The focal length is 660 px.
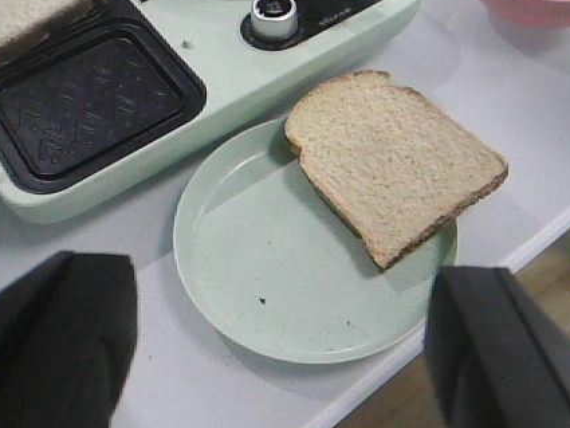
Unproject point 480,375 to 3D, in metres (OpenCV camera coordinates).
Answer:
(0.026, 0.021, 0.089)

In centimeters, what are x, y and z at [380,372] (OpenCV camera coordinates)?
(5.7, 9.3, 40.3)

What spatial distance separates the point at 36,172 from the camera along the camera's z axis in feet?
1.369

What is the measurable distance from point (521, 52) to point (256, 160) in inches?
9.47

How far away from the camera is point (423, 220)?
0.431 meters

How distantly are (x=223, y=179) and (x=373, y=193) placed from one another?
107mm

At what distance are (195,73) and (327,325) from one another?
19.2 centimetres

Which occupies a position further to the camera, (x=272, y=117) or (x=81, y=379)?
(x=272, y=117)

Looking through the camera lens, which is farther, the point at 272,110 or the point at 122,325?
the point at 272,110

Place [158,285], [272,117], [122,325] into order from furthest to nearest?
[272,117] → [158,285] → [122,325]

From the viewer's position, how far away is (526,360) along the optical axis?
0.294ft

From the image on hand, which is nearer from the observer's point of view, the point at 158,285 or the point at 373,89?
the point at 158,285

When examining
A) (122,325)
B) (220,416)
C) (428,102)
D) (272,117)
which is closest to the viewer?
(122,325)

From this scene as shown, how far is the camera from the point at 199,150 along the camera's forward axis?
1.609 feet

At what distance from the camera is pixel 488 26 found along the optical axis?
0.554 meters

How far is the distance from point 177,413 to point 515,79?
0.355 metres

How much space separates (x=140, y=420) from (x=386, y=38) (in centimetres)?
32.3

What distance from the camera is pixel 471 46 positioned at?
1.784ft

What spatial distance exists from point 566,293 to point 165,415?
0.987 metres

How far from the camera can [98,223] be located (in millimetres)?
464

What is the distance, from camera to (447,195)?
43.7 centimetres

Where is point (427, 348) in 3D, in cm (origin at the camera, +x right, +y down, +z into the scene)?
(2.5, 2.4, 12.0)

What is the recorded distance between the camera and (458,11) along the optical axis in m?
0.565
